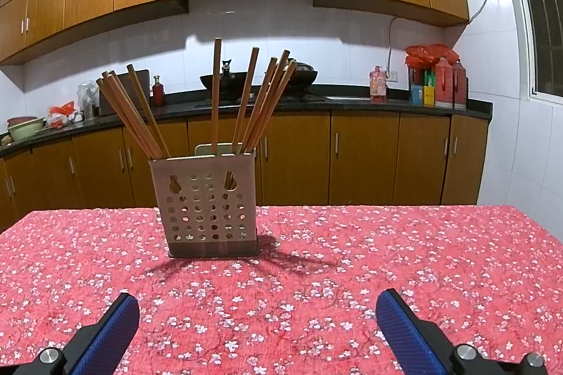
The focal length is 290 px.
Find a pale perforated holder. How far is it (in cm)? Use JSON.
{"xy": [206, 196], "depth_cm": 35.1}
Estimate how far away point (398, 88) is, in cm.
183.7
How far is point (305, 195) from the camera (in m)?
1.58
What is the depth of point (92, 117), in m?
1.82
